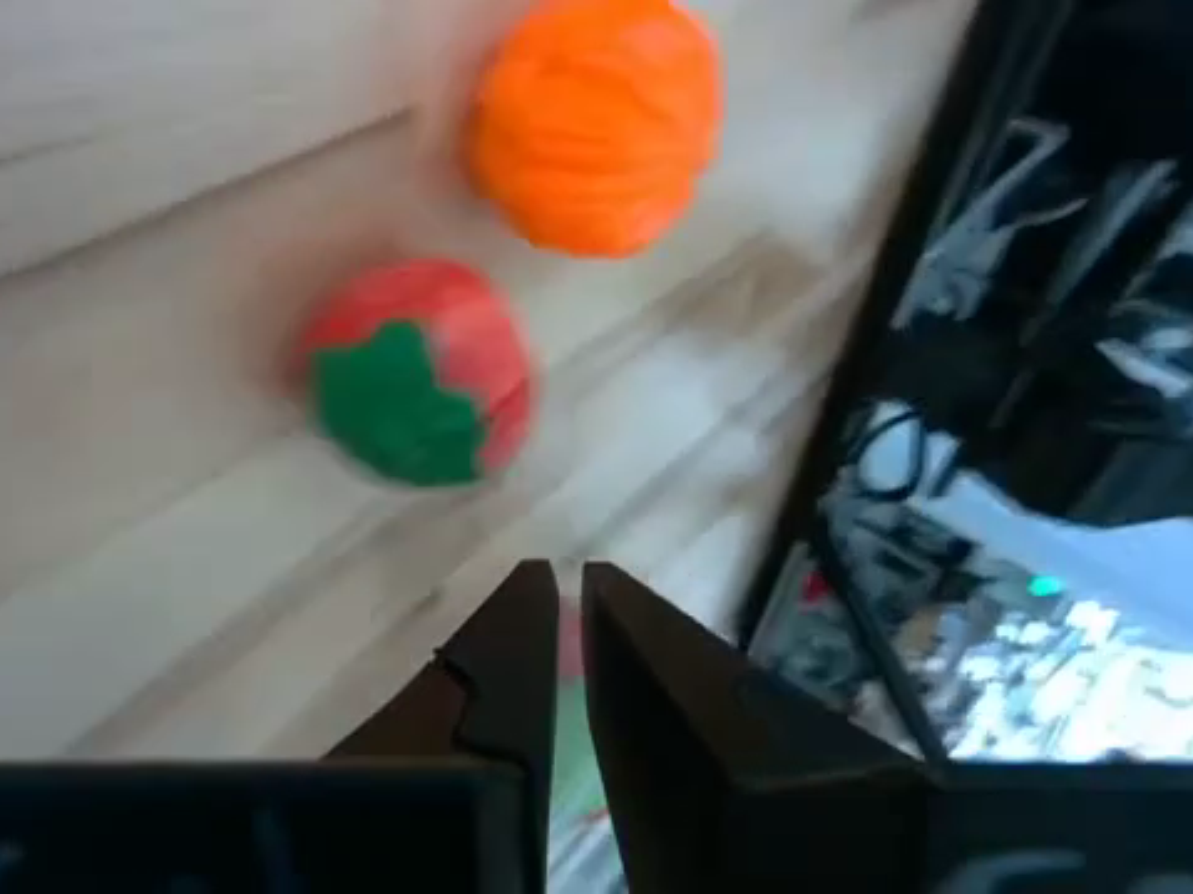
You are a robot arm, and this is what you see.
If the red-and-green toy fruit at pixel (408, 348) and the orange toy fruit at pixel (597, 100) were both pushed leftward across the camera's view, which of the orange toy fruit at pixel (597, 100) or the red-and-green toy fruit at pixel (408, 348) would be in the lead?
The red-and-green toy fruit
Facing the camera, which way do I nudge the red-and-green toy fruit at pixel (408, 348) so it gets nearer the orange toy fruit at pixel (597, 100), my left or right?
Left
